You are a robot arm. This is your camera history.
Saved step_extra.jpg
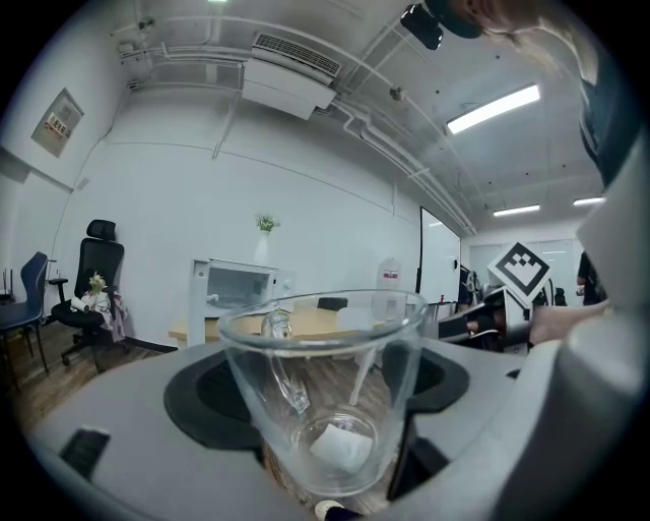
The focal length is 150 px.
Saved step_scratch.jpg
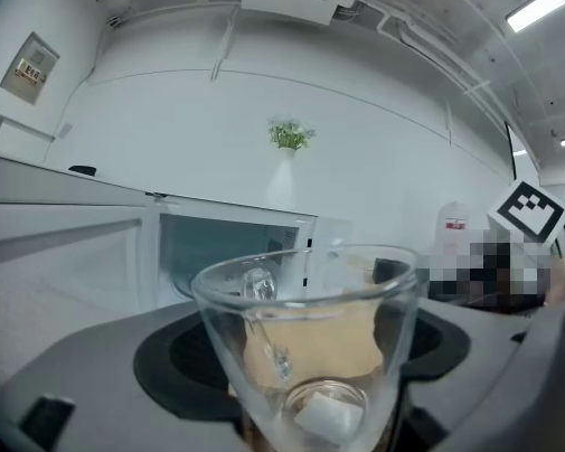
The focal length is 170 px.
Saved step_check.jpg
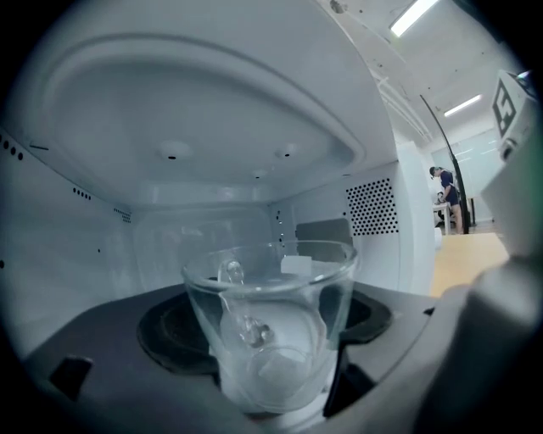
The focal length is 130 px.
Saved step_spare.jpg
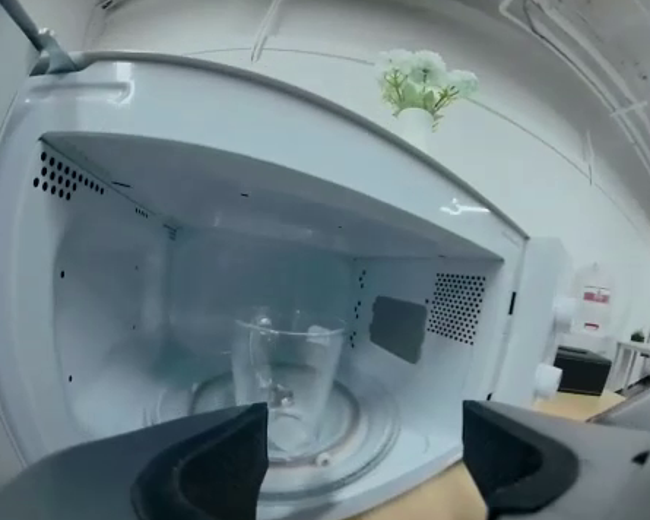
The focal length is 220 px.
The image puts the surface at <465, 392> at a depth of fifteen centimetres.
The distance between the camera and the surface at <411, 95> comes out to thirty centimetres.
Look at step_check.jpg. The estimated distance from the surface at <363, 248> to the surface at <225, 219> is twenty-four centimetres.
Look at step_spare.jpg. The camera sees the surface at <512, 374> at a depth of fourteen centimetres.
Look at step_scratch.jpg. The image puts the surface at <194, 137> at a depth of one hundred fourteen centimetres.
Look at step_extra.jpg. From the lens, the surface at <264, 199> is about one hundred fifty-three centimetres away.
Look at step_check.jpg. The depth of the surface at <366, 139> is seven centimetres.
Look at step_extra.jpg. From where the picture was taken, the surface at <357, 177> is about two hundred sixteen centimetres away.
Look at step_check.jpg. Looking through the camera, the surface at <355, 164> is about twelve centimetres away.
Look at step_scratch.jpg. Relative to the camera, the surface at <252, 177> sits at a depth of one hundred nineteen centimetres.
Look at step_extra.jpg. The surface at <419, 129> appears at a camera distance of one hundred eighty centimetres.
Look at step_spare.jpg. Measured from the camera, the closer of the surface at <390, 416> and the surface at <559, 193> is the surface at <390, 416>.
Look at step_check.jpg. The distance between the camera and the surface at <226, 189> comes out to twenty-one centimetres.
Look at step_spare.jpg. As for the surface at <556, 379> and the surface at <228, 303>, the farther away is the surface at <228, 303>.
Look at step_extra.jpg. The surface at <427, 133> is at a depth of one hundred eighty-four centimetres.
